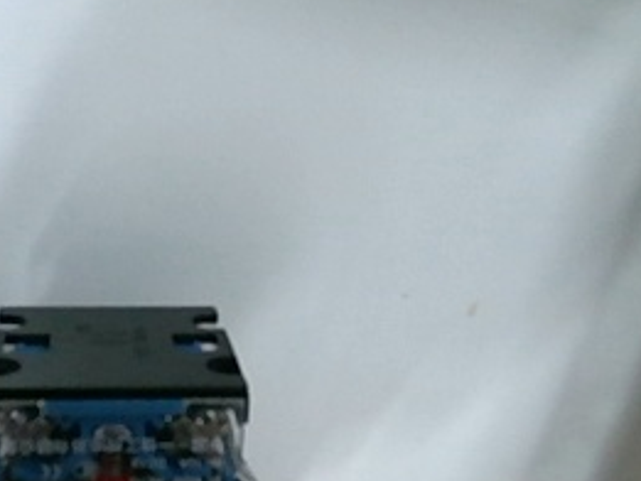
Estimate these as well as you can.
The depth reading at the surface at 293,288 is 18.1 cm.
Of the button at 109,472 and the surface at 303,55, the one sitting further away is the surface at 303,55.
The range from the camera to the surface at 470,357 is 19.6 cm.
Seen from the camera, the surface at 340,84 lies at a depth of 17.3 cm.
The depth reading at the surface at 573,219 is 19.5 cm.
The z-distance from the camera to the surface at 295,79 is 17.0 cm.
